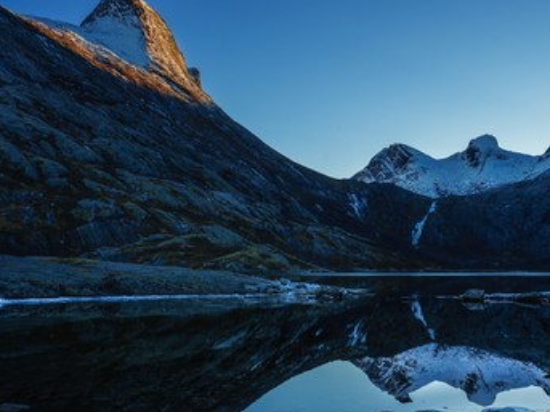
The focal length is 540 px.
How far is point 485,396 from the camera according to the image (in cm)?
2004

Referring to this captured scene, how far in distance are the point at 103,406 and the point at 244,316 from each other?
32.8 m

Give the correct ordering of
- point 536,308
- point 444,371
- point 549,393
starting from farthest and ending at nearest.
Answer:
point 536,308 → point 444,371 → point 549,393

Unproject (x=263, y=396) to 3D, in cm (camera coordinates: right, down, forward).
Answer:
(-35, 750, 2069)

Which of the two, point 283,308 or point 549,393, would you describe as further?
point 283,308

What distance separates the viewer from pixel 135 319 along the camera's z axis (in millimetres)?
46246

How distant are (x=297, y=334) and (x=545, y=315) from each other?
27438mm

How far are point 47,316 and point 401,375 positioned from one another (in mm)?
32944

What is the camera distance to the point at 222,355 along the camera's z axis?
2973cm

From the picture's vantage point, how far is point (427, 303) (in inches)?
2719

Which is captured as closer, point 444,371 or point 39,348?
point 444,371

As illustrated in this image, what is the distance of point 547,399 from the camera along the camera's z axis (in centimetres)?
1900

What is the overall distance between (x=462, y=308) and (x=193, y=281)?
1524 inches

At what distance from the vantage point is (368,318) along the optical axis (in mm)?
51141

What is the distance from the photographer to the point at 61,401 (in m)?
19.3

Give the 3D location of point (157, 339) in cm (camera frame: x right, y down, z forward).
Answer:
(-709, 864, 3521)

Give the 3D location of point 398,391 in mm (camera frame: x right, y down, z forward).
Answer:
(5231, 7907, 21550)

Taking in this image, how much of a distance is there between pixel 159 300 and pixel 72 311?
16.7 m

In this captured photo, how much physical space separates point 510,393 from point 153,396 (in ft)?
46.1

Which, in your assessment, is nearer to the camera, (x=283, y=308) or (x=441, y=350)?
(x=441, y=350)

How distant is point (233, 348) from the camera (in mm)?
31988

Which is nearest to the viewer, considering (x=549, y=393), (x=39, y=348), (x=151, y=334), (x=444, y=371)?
(x=549, y=393)

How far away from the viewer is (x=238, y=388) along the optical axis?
21803mm
